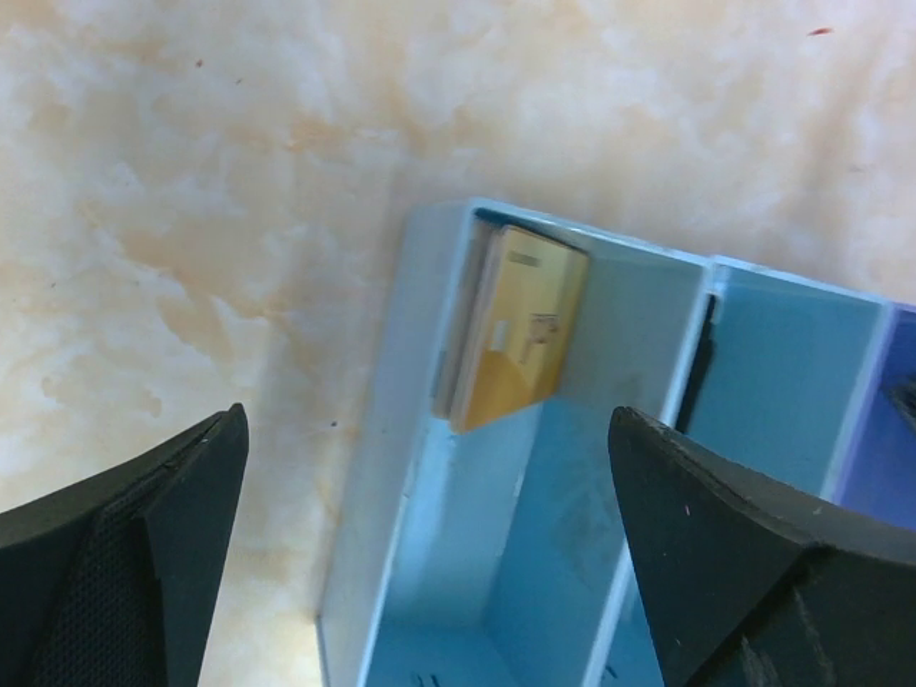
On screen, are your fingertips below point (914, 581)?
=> no
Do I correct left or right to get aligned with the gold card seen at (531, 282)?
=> right
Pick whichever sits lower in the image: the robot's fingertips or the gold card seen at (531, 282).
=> the robot's fingertips
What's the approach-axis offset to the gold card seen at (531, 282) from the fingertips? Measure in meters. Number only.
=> 0.049
